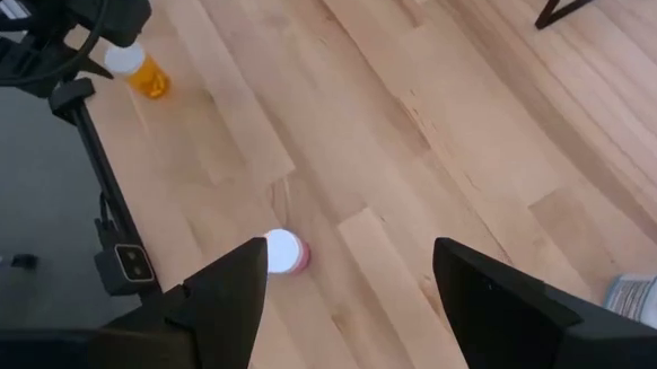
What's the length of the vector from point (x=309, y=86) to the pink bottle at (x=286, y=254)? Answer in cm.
22.0 centimeters
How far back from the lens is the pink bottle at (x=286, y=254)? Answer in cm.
31.4 centimeters
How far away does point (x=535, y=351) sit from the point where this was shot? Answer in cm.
6.5 centimeters
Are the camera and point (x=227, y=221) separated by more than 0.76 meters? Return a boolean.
false
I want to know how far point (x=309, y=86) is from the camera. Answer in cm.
44.2 centimeters
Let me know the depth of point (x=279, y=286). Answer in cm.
38.5 centimeters
